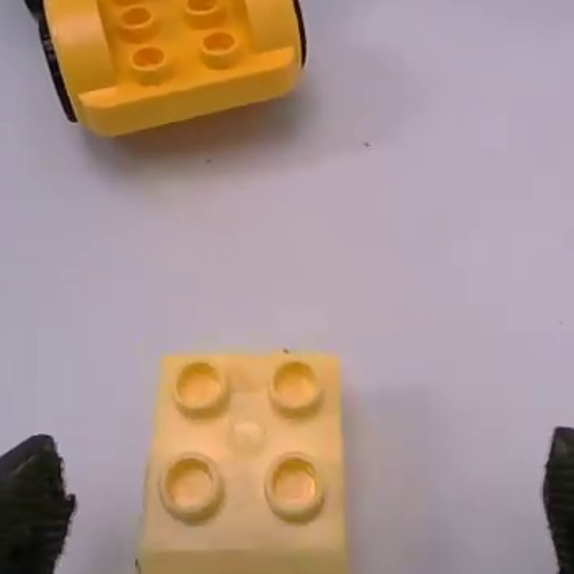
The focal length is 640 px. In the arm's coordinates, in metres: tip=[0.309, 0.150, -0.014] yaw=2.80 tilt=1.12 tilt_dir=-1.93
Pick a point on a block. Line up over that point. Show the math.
Block: pixel (242, 540)
Spot straight below the gripper: (304, 476)
Error right in the picture ≈ -0.010 m
Error up in the picture ≈ -0.009 m
Picture right, in the arm's axes = (cos(yaw), sin(yaw)) = (cos(2.80), sin(2.80)) = (-0.942, 0.335)
Picture up, in the arm's axes = (-sin(yaw), cos(yaw)) = (-0.335, -0.942)
Move = error right × picture right + error up × picture up = -0.010 × (-0.942, 0.335) + (-0.009) × (-0.335, -0.942) = (0.012, 0.005) m
Goal = tip + move = (0.309, 0.150) + (0.012, 0.005) = (0.321, 0.155) m
Length of the move = √(0.012² + 0.005²) = 0.013 m
Lined up before the move (within 0.02 m)? 0.013 < 0.02, so yes
